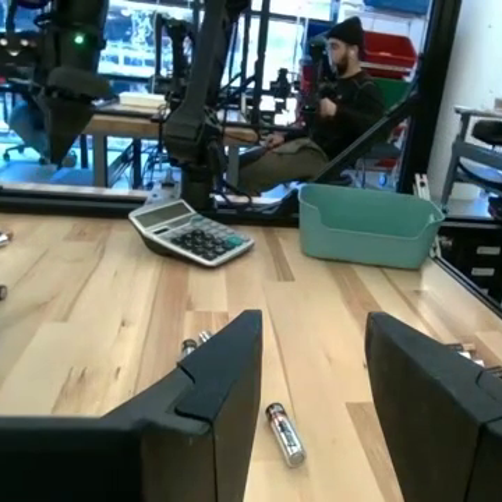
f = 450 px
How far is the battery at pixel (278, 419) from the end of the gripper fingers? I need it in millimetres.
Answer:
232 millimetres
